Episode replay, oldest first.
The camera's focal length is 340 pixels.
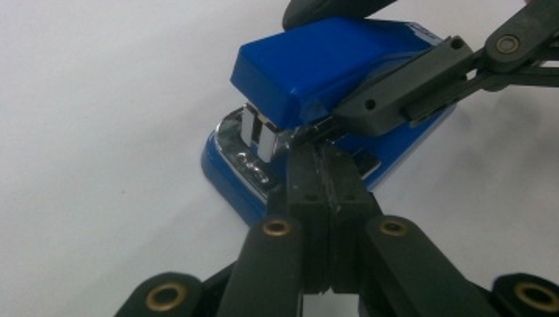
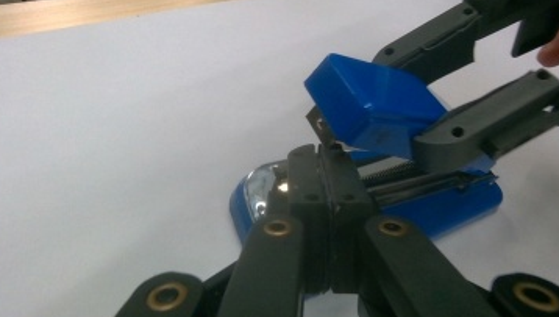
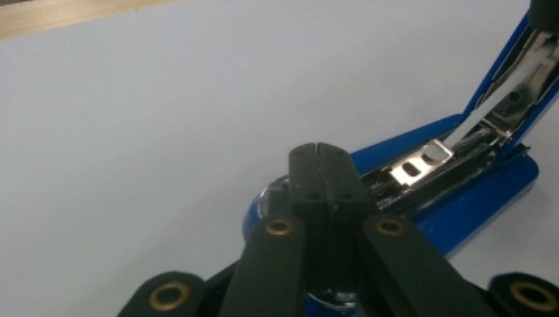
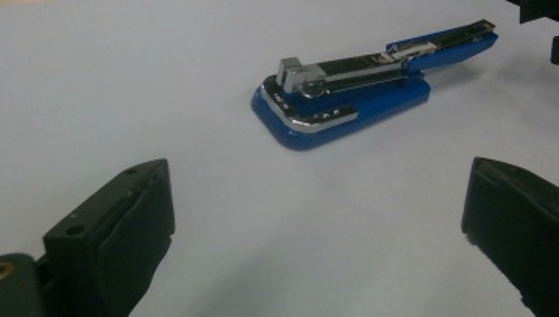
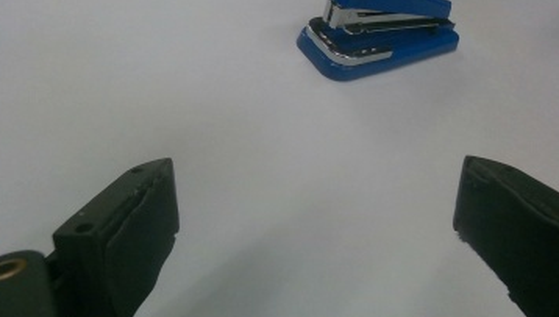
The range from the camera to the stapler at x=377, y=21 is 236 mm.
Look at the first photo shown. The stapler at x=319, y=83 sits 83 mm from the camera.
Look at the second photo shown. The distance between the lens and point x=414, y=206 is 143 mm.
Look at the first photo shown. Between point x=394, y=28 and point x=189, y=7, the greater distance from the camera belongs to point x=189, y=7.
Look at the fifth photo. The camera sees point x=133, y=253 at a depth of 72 mm.
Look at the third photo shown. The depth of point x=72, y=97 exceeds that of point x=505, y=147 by 40 mm.
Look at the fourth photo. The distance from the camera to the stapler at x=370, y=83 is 223 mm.
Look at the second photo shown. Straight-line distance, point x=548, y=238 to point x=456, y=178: 71 mm.
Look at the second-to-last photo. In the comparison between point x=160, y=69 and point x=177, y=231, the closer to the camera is point x=177, y=231.
